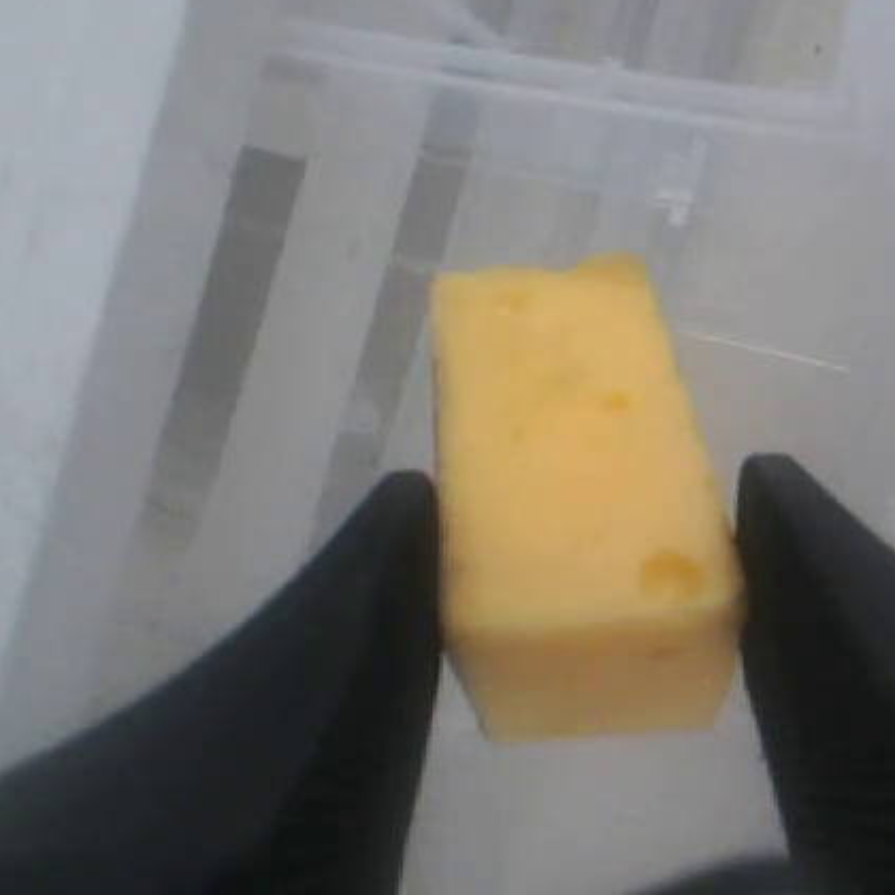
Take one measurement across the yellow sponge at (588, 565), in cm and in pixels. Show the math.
Real span: about 6.6 cm
Edge pixels: (567, 270), (601, 733)
Span in the image = sqrt((601 - 567)^2 + (733 - 270)^2) = 464 px
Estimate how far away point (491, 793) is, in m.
0.38
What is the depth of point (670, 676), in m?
0.12
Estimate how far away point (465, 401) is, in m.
0.14
